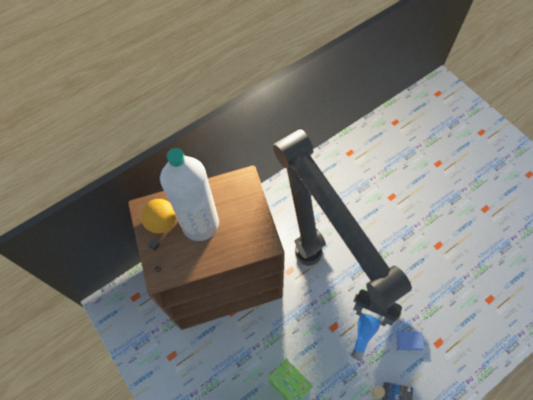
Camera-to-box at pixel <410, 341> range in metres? 1.37 meters.
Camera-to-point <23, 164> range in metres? 2.58 meters.
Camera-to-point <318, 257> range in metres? 1.49 meters.
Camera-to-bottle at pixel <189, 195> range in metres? 0.91 meters.
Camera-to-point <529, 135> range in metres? 2.60 meters.
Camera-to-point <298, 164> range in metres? 1.11 meters.
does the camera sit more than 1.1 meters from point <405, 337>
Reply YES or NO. YES.
